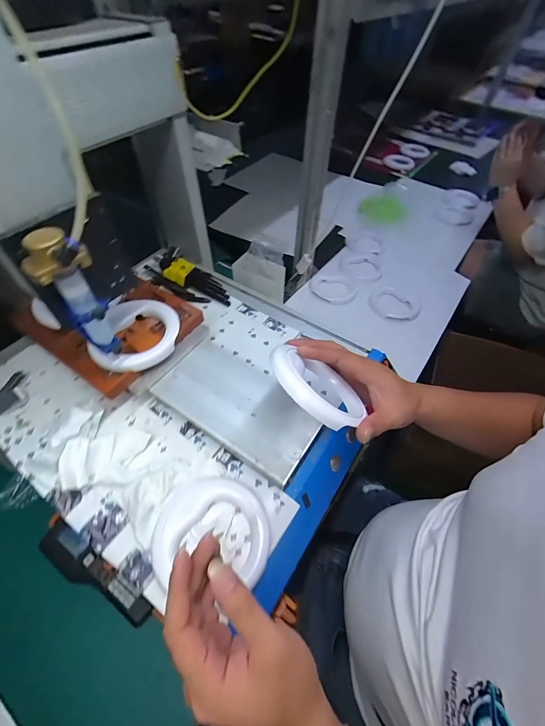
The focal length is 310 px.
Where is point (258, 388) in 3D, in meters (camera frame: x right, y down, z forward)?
(-0.021, 0.038, 0.454)

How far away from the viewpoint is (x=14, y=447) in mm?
426

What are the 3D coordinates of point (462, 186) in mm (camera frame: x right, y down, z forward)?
(774, -720, 1271)

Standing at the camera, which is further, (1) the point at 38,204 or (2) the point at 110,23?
(2) the point at 110,23

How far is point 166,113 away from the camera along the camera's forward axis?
451 mm

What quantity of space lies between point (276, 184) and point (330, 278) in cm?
54.0

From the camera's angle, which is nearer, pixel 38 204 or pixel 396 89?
pixel 38 204

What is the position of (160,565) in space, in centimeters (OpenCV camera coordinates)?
(-12.2, 22.3, 34.2)

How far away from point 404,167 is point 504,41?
1326mm

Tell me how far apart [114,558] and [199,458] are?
0.14 m

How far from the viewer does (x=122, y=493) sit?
1.289 feet

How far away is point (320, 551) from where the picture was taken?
569 mm

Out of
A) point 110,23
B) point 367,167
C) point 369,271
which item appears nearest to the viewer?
point 110,23

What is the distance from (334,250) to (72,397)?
0.89 m

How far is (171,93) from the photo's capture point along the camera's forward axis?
0.44 metres

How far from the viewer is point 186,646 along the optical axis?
206 mm

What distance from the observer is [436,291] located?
0.91 m

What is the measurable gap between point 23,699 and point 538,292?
1.52 m

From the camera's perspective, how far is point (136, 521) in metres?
0.37

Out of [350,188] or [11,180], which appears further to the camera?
[350,188]

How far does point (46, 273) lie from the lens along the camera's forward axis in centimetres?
29.1

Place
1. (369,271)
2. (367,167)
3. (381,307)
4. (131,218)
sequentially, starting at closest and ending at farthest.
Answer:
(131,218), (381,307), (369,271), (367,167)

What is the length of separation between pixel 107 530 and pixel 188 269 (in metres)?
0.46
